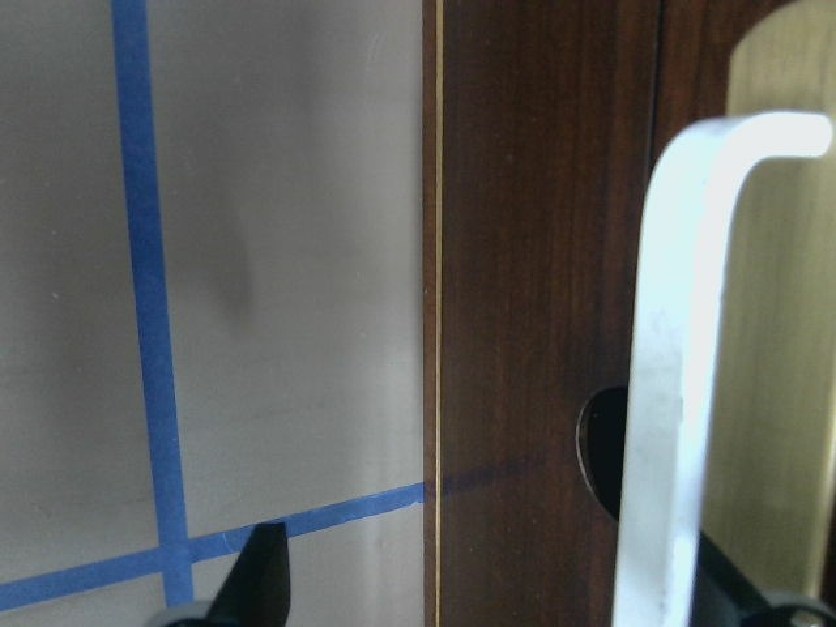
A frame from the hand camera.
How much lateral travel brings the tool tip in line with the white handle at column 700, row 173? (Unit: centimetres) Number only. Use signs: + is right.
3.3

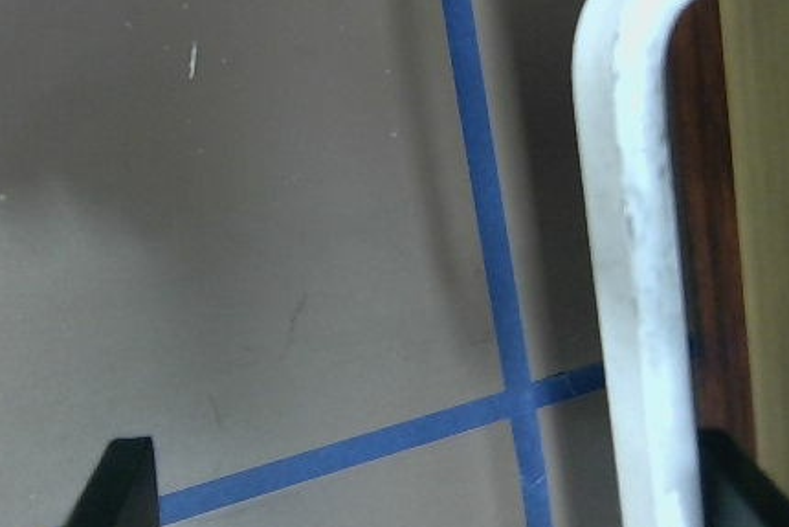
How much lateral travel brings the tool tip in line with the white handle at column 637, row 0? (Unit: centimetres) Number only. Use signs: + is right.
2.6

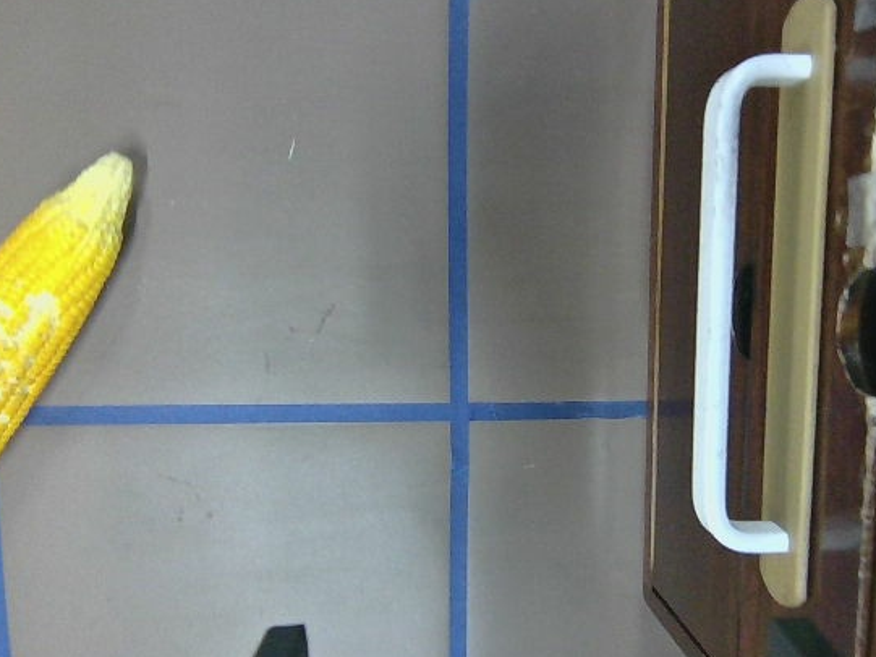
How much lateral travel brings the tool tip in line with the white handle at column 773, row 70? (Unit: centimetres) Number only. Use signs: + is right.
8.3

